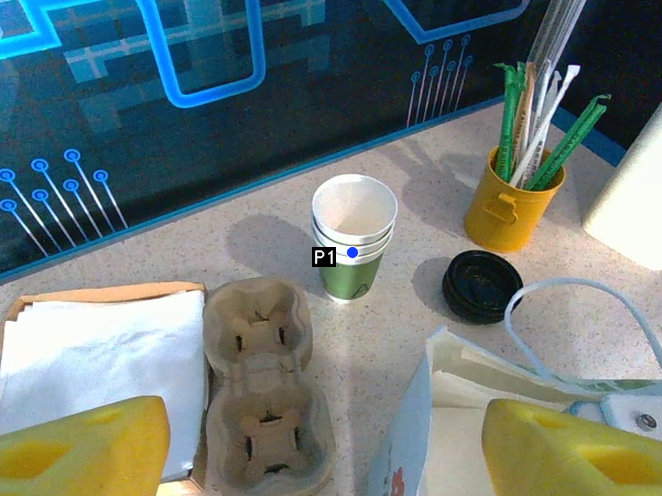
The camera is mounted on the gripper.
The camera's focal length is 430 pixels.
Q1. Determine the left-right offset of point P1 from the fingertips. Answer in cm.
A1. right by 2.8

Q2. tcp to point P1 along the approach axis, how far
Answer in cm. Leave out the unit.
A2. 32.4

